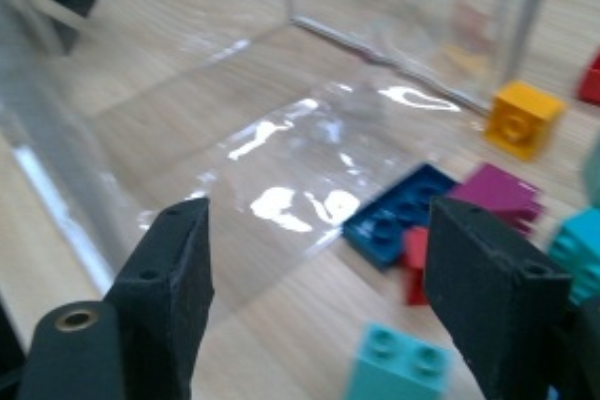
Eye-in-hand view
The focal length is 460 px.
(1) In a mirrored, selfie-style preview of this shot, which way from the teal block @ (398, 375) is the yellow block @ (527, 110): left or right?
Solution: left
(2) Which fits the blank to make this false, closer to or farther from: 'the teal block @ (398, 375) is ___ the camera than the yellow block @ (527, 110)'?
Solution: farther from
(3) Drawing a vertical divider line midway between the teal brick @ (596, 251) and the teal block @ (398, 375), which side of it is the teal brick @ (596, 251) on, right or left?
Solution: right
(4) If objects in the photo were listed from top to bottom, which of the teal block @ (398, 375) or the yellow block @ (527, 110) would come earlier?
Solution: the yellow block
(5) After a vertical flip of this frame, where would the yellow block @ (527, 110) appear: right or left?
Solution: right
